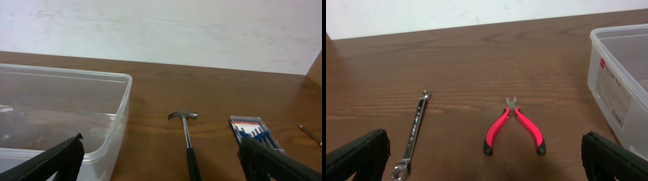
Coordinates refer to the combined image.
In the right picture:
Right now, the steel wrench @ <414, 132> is 24 cm from the gripper tips.
